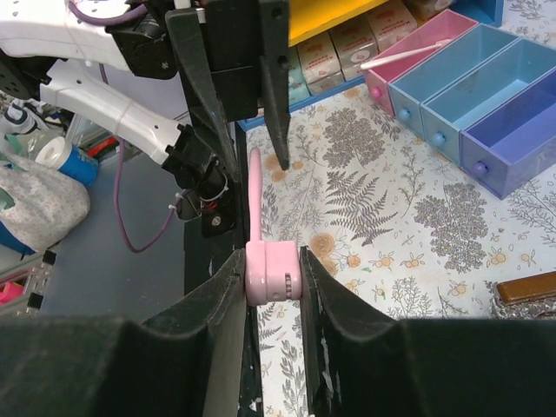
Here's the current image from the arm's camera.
Q1. Checking: how far is the spot at (263, 49) from my camera right now? Answer in a sentence.
A1. From where the picture was taken, the spot at (263, 49) is about 9.7 in away.

Q2. What's the camera-distance offset of the spot at (136, 70) beyond the spot at (65, 389)? Answer in a sentence.
A2. Relative to the spot at (65, 389), the spot at (136, 70) is further back by 13.7 in.

Q3. Which is the far one, the spot at (289, 235) or the spot at (196, 83)? Answer in a sentence.
A3. Depth comparison of the spot at (289, 235) and the spot at (196, 83): the farther is the spot at (289, 235).

